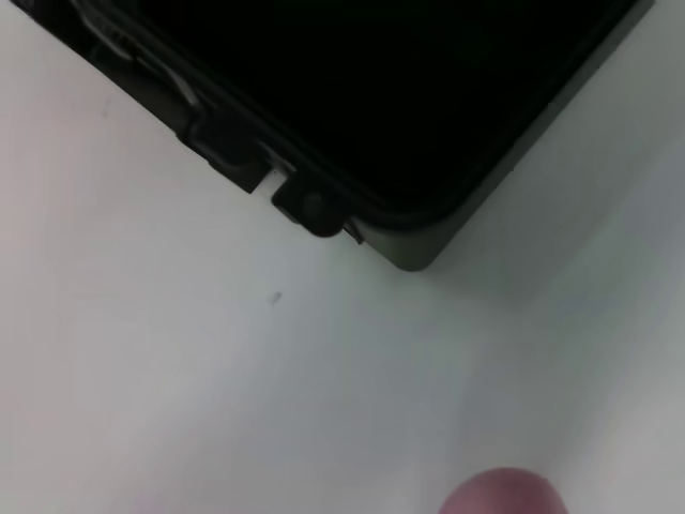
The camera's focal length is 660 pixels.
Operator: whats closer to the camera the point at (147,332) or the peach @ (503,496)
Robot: peach @ (503,496)
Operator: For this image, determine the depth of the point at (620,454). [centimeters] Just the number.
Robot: 23.9
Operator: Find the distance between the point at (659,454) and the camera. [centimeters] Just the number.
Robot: 23.7
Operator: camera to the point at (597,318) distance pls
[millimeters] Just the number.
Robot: 251
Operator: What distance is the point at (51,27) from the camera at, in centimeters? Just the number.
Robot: 25.3
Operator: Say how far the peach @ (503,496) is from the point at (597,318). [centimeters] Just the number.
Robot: 7.4
